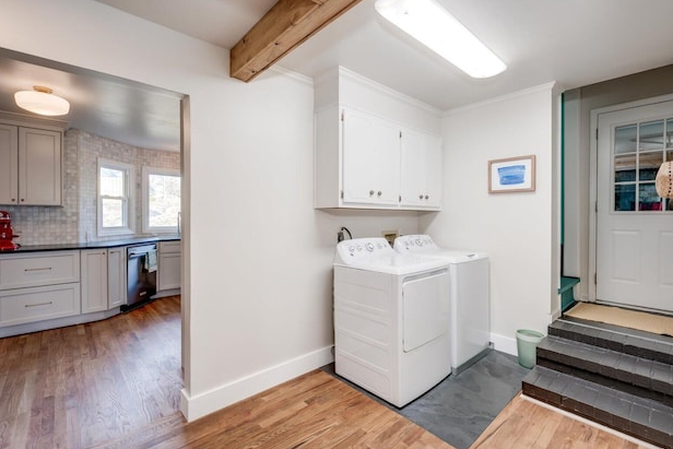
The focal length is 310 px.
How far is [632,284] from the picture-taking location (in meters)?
2.97

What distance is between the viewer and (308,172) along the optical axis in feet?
8.56

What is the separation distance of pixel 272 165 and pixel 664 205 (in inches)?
138

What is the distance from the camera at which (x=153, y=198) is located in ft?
17.8

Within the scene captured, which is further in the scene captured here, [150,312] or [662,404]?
[150,312]

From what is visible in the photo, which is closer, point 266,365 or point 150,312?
point 266,365

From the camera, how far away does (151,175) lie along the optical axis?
17.6ft

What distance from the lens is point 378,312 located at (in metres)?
2.21

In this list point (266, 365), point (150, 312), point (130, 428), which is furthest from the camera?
point (150, 312)

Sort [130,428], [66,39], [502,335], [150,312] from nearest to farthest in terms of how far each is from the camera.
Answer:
[66,39] → [130,428] → [502,335] → [150,312]

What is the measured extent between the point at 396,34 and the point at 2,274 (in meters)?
4.50

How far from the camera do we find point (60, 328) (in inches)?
144

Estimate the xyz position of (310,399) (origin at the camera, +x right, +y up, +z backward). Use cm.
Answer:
(-18, -123, -222)

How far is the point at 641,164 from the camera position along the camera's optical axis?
9.58ft

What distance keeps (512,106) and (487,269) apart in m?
1.54

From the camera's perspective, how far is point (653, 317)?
8.96ft

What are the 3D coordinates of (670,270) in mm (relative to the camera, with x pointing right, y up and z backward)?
(2972, -407, -2766)

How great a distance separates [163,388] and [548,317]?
3178 millimetres

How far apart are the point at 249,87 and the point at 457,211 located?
2361 millimetres

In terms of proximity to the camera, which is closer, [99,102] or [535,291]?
[535,291]

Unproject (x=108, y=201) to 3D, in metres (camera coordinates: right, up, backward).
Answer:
(-3.45, 0.35, -4.76)

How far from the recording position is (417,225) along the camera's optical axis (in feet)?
12.1

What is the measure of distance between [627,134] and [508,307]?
6.70 ft
